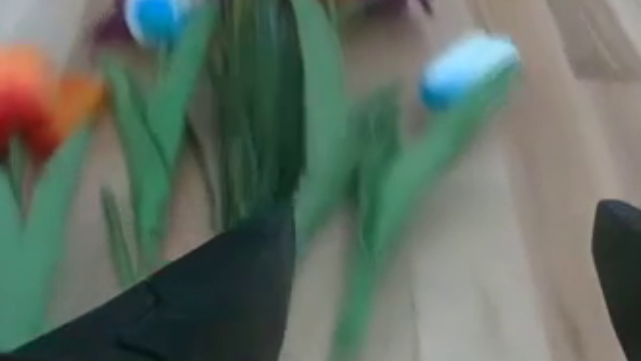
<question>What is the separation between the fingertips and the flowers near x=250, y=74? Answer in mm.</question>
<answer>160 millimetres</answer>
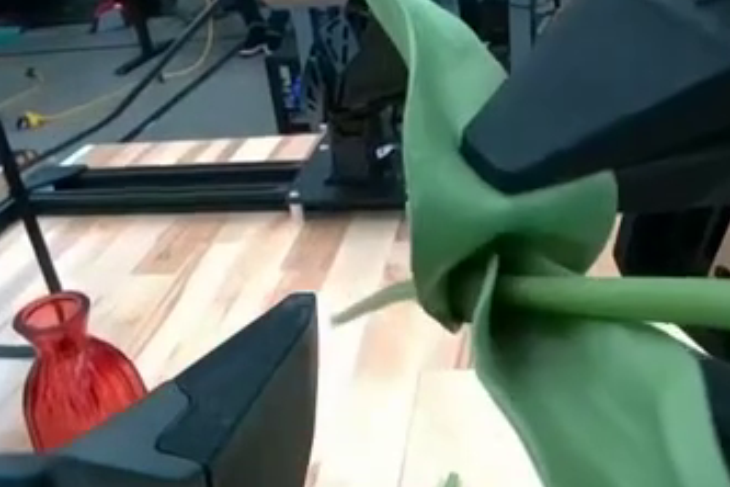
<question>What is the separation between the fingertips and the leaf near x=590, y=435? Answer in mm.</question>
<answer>31 millimetres</answer>
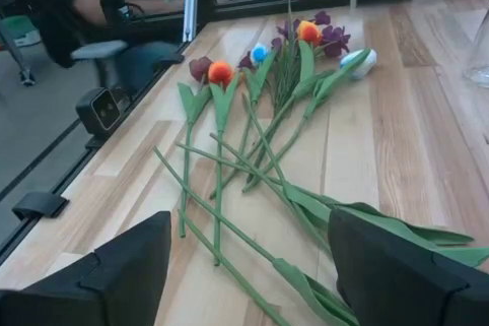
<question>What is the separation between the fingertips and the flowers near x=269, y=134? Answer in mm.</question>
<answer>264 millimetres</answer>
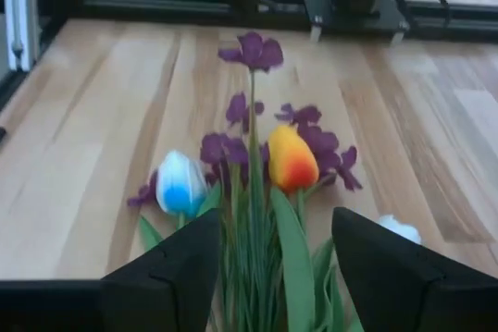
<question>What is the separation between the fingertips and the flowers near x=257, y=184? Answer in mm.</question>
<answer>76 millimetres</answer>
